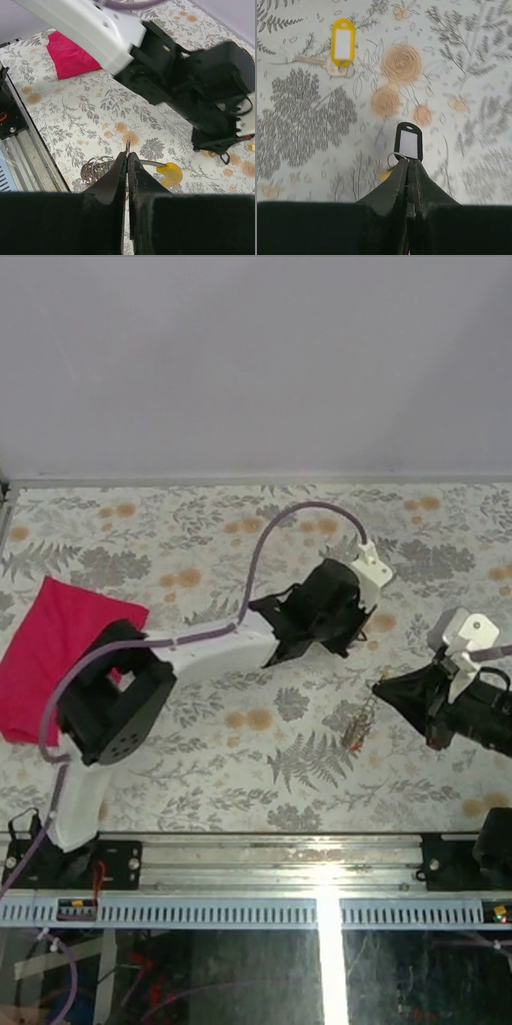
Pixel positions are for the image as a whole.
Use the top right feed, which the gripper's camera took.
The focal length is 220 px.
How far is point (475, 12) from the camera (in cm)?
21.9
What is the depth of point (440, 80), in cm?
21.7
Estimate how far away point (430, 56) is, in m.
0.22
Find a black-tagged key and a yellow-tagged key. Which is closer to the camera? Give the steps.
Black-tagged key: pixel (410, 142), depth ~ 16.9 cm
Yellow-tagged key: pixel (342, 40), depth ~ 21.4 cm
Depths: 16.9 < 21.4
Closer to the camera: black-tagged key
